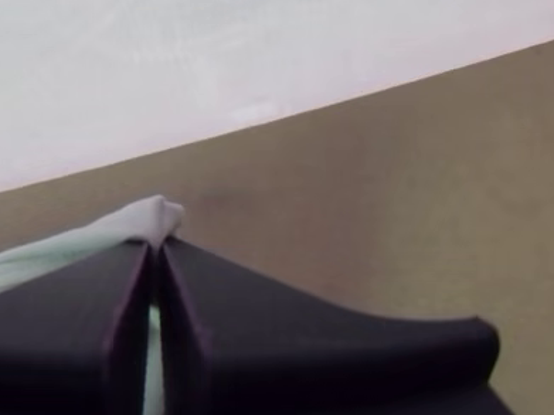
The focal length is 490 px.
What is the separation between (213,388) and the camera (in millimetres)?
40

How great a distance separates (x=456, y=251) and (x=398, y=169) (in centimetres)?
4.9

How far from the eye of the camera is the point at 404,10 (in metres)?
0.26

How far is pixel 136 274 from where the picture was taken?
0.08 meters

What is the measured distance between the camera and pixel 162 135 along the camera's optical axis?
25.6cm

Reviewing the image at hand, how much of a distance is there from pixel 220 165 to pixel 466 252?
126 millimetres

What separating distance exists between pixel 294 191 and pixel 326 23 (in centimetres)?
9.8

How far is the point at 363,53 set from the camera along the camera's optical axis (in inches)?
10.45

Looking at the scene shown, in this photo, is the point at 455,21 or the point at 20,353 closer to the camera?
the point at 20,353

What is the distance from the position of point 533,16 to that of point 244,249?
0.778 ft

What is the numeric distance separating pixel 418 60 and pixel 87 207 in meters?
0.20

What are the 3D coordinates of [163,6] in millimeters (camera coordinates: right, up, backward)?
(-53, 98, -218)

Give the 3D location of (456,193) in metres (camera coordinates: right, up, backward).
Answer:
(0.084, 0.004, -0.217)

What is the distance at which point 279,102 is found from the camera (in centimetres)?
25.9

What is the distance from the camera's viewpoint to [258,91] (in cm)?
26.4

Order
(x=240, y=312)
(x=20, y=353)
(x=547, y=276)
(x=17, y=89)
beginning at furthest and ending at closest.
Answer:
(x=17, y=89) > (x=547, y=276) > (x=240, y=312) > (x=20, y=353)

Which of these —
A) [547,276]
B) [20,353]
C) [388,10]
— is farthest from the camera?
[388,10]

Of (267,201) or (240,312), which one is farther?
(267,201)

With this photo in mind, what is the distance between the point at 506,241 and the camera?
0.20 meters

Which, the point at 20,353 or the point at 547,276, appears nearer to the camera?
the point at 20,353

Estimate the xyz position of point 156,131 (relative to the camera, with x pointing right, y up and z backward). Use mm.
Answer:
(-65, 42, -258)

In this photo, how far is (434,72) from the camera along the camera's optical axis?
0.853 feet

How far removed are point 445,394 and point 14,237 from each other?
0.788 ft
